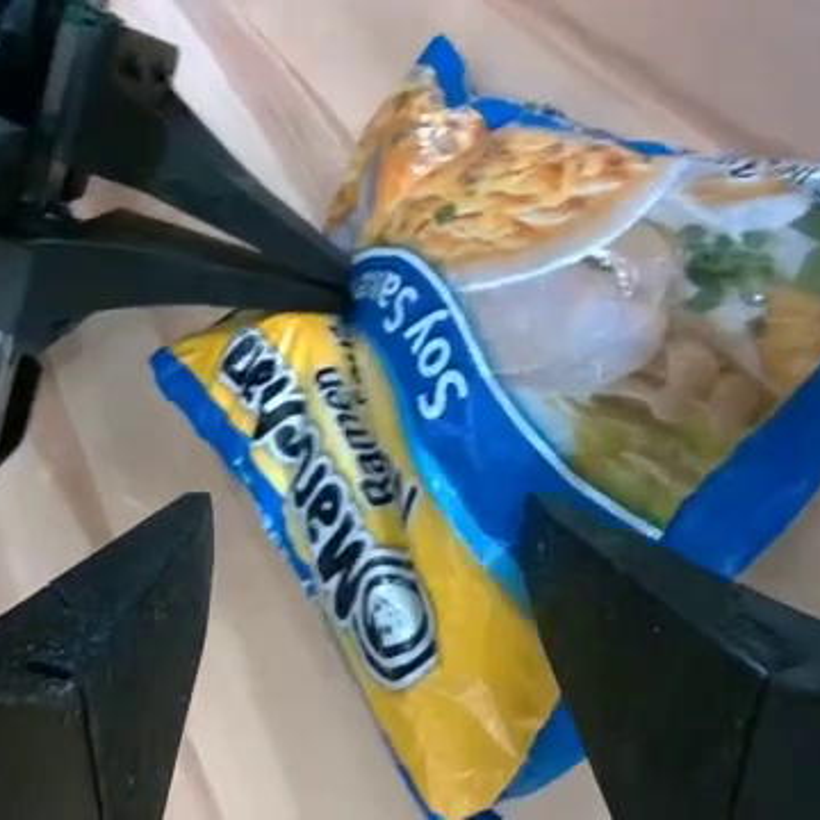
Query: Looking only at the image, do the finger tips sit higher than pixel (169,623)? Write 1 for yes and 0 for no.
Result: 1
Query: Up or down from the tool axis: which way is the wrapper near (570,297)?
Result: up
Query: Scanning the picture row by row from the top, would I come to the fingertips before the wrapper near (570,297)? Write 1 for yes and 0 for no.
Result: 0
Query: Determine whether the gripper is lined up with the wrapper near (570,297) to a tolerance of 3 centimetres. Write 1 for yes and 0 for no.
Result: 0
